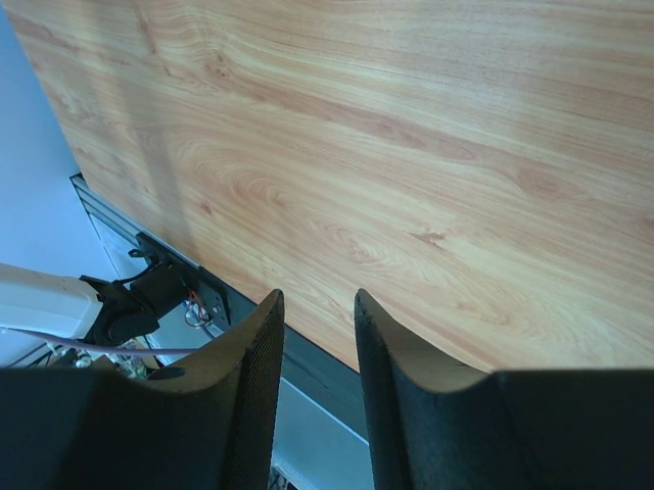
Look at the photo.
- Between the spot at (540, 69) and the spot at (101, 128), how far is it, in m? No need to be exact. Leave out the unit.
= 0.50
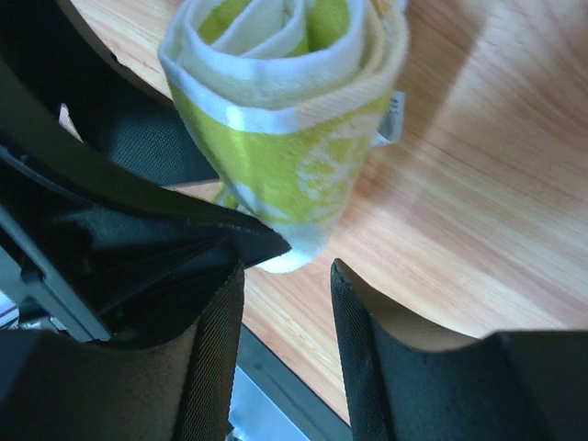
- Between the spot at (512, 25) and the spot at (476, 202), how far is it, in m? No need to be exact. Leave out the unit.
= 0.06
